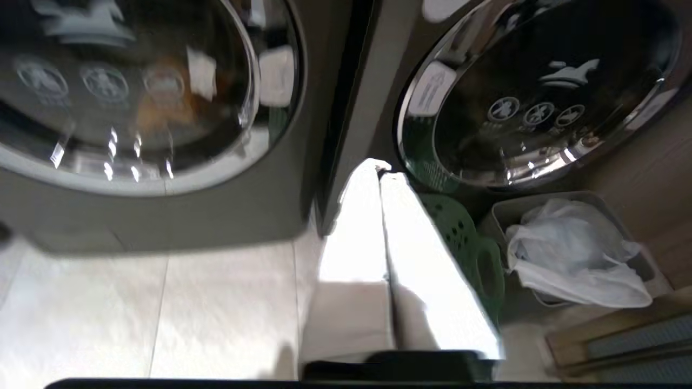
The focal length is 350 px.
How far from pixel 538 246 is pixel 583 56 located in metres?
0.399

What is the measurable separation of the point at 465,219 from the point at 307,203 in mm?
383

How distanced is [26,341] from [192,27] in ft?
2.670

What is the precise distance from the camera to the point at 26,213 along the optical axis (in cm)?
71.6

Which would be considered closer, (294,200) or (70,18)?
(70,18)

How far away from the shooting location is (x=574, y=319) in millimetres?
1012

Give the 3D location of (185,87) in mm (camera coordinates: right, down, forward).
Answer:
(-238, -170, 530)

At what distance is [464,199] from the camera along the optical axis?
2.801 feet

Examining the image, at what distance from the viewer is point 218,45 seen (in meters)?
0.480

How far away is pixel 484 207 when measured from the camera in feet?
2.924

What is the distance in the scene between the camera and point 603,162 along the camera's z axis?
84.8 centimetres

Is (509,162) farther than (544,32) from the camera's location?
Yes

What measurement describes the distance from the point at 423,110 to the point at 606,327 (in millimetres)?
709

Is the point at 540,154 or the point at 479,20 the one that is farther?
the point at 540,154

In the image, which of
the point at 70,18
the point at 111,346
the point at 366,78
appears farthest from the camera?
the point at 111,346

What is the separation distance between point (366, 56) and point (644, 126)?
624mm

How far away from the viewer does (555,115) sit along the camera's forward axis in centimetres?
66.6

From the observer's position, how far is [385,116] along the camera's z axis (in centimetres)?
62.4

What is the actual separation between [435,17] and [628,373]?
85.3 centimetres

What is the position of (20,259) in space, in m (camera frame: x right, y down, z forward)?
(-0.798, 0.146, 0.873)

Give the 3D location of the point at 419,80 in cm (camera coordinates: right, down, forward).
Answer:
(11.8, -18.7, 55.2)

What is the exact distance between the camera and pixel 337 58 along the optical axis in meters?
0.558

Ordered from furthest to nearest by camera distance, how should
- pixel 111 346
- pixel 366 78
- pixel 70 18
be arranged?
pixel 111 346, pixel 366 78, pixel 70 18
